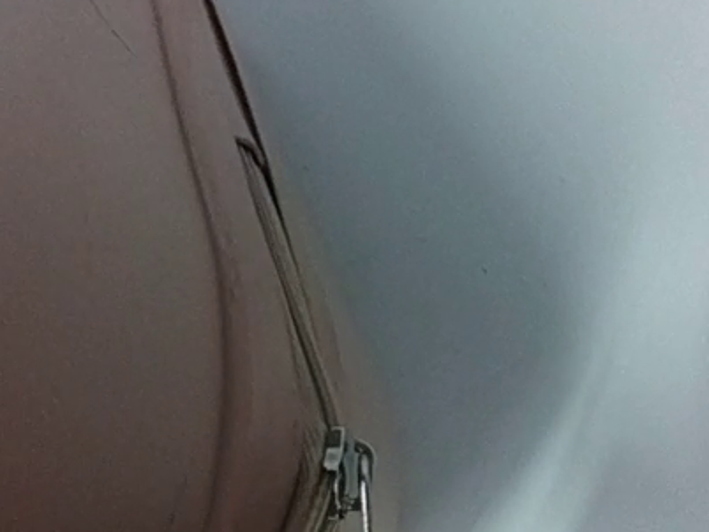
> Tell me the distance from the viewpoint to the spot at pixel (381, 138). Measure in centimetres.
27.2
> From where this photo was taken, how far away is the spot at pixel (404, 166)? Measure in centimetres.
26.1
> If I drew a straight line from the spot at pixel (335, 122) to the spot at pixel (621, 111), how long would it be? Measure in centimetres.
13.3
